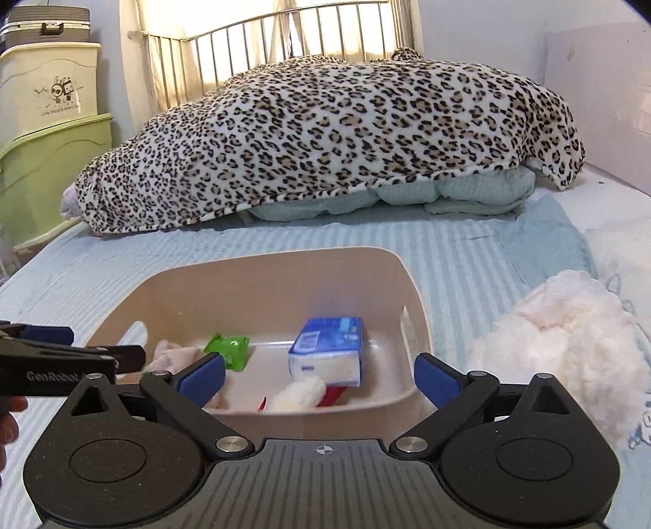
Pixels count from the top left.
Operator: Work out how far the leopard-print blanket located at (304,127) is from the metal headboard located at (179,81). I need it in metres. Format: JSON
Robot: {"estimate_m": 1.639}
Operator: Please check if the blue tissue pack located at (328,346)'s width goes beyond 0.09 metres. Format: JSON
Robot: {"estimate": false}
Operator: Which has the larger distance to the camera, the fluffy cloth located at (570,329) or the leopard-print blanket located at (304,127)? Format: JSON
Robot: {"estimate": "leopard-print blanket"}
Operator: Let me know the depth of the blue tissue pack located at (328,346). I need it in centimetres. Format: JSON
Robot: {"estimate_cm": 27.5}
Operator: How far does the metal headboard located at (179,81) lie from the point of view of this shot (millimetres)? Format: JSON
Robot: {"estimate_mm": 1486}
